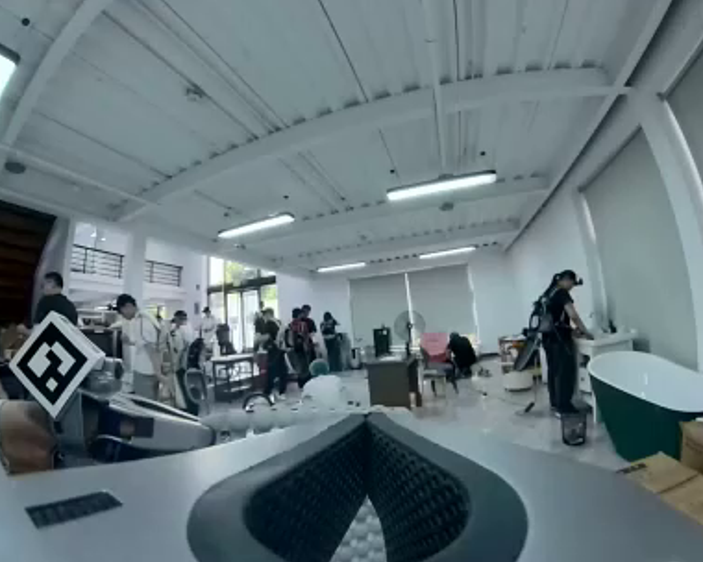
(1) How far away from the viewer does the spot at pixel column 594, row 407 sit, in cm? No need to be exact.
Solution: 192 cm
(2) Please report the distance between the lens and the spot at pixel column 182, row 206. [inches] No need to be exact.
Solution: 131 in
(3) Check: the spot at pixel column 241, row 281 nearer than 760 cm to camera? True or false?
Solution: true
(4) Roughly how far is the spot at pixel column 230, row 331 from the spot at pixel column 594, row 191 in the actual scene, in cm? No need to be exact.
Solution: 569 cm
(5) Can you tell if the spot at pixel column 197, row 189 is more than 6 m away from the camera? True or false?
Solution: false
